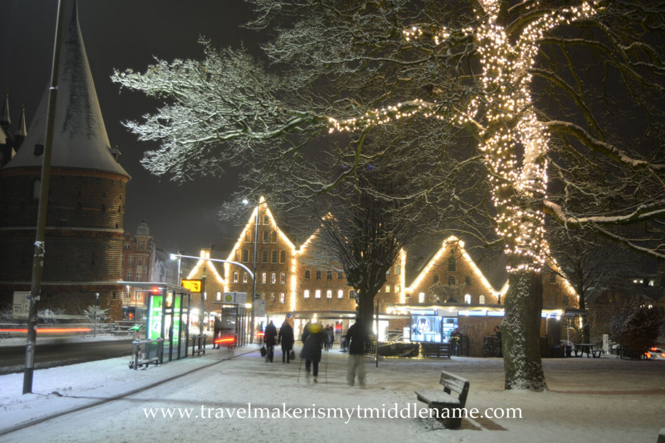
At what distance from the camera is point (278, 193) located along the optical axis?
55.8 ft

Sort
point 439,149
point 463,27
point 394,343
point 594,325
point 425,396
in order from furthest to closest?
point 594,325 > point 394,343 > point 439,149 > point 463,27 > point 425,396

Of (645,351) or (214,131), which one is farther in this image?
(645,351)

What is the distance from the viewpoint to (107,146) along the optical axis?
2842 inches

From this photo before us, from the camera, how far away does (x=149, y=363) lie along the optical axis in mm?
21125

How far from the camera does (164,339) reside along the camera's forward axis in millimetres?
22000

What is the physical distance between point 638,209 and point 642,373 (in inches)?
517

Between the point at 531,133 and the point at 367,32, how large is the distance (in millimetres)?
4670

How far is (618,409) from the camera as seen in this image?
12.6 metres

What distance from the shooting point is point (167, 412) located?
10805mm

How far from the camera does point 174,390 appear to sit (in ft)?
46.6

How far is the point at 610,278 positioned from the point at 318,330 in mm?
43691

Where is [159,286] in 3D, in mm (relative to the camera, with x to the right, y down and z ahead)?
(-5761, 2156, 20812)

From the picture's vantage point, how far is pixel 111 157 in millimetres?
71875

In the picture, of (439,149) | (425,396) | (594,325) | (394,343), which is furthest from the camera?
(594,325)

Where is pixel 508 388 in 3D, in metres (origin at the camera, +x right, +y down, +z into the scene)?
(4.27, 4.06, 15.20)

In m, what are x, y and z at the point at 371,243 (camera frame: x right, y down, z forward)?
(2.00, 1.15, 32.41)

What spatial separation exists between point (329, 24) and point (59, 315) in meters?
55.5

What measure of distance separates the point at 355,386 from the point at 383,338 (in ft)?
89.2

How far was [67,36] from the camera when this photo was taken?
69.0 m

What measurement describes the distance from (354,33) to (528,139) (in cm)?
501

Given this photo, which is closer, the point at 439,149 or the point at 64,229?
the point at 439,149

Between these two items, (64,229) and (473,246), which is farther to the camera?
(64,229)
